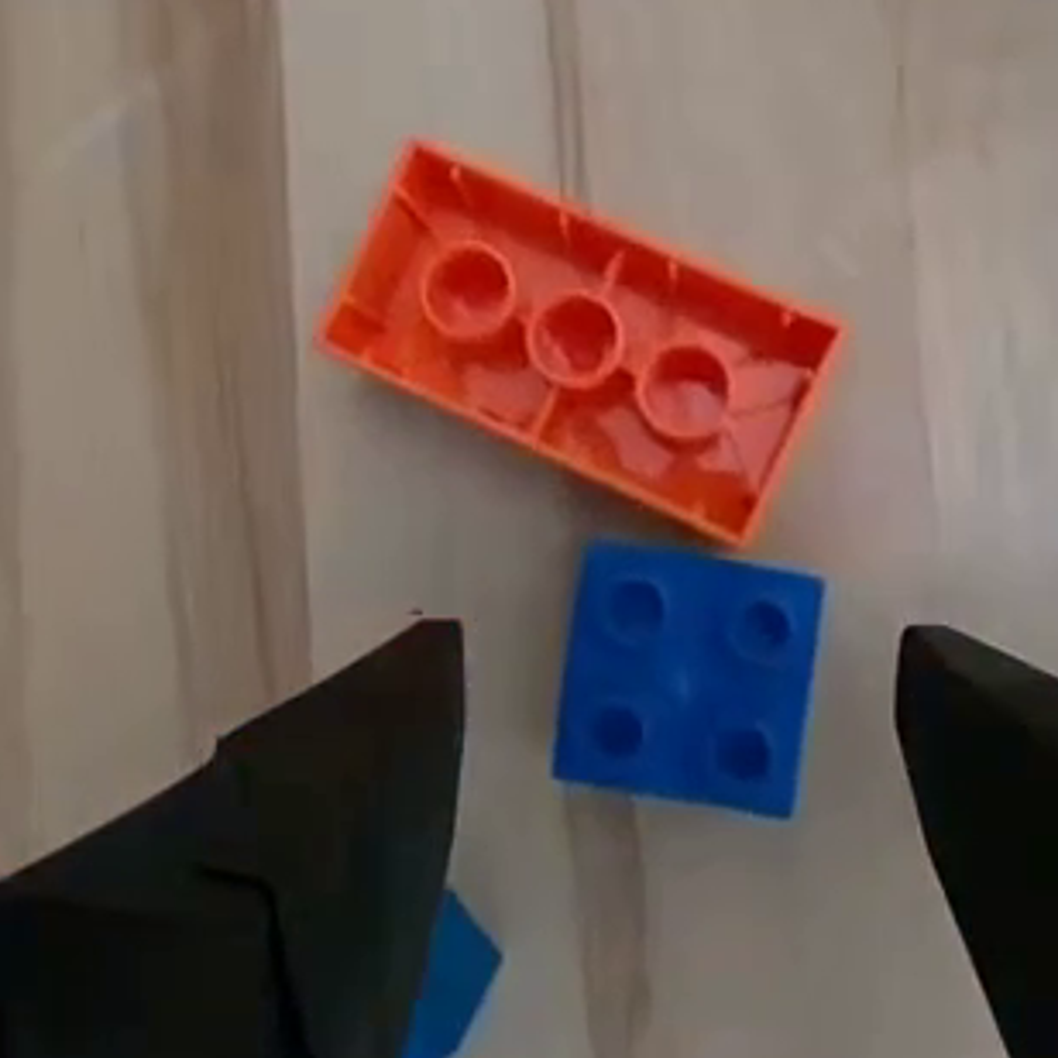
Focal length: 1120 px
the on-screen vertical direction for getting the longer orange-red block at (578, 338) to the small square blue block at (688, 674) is down
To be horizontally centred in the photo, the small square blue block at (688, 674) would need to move left.
